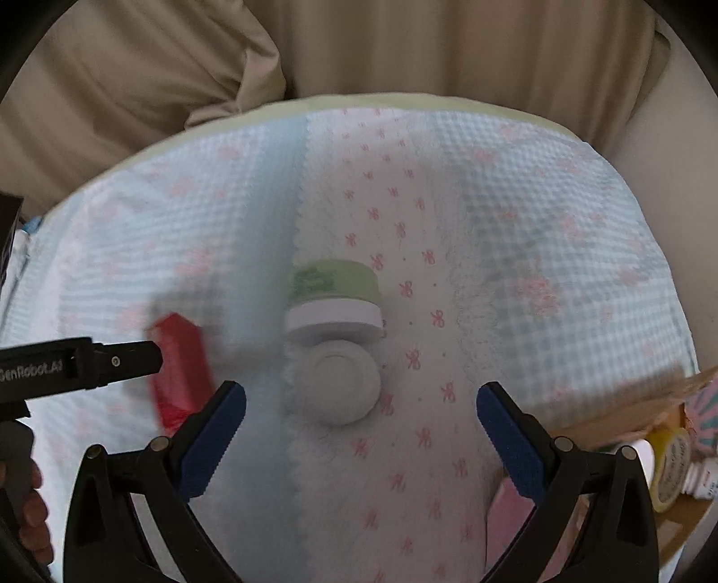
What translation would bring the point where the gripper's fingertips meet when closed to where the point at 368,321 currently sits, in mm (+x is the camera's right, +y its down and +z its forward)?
(4, -27, 39)

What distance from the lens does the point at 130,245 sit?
0.881 ft

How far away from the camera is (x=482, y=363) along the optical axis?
197mm

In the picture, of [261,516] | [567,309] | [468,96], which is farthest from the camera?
[468,96]

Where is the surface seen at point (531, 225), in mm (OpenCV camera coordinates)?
(185, -86, 246)

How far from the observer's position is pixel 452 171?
0.280 metres

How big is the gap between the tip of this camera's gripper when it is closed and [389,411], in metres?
0.077

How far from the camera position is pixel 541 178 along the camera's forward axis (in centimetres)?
27.9

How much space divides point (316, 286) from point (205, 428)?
10.9cm

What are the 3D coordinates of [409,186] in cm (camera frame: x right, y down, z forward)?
(5.4, -12.7, 27.2)

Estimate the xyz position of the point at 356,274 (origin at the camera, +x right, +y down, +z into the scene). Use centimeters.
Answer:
(-0.1, -2.0, 17.3)

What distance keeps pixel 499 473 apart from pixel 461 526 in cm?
5.2

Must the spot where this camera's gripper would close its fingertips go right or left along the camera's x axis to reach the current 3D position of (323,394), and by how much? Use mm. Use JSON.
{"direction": "left", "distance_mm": 23}

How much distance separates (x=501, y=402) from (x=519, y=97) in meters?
0.708

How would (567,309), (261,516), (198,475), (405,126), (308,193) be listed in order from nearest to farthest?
(198,475)
(261,516)
(567,309)
(308,193)
(405,126)

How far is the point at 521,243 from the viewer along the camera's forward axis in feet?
0.780

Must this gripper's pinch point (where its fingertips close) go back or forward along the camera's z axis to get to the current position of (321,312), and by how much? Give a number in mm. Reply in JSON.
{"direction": "forward", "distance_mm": 32}

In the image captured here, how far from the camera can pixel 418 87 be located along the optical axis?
16.72 inches

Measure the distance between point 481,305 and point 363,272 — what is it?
0.359 ft

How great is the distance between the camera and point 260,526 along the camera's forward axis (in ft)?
0.509

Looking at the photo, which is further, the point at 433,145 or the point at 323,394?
the point at 433,145

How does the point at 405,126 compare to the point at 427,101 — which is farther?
the point at 427,101

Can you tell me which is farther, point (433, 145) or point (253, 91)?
point (253, 91)

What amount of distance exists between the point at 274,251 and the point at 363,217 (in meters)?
0.091

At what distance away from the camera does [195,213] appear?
27.9cm

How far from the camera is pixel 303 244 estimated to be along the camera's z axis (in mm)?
251
